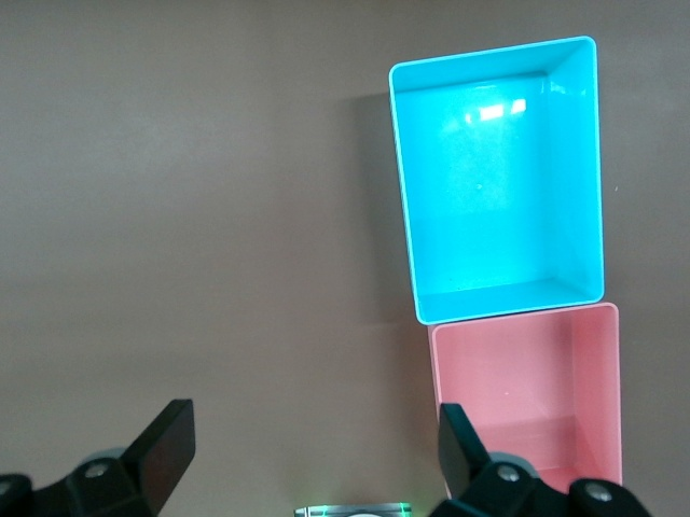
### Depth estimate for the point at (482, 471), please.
The picture puts the point at (482, 471) at a depth of 10.8 centimetres.

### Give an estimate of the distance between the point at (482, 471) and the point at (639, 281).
The point at (482, 471) and the point at (639, 281) are 65.9 centimetres apart.

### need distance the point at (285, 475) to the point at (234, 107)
The point at (285, 475) and the point at (234, 107) are 58.7 centimetres apart.

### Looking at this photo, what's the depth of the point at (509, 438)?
From the viewpoint of this photo, the point at (509, 438) is 67.4 centimetres away.

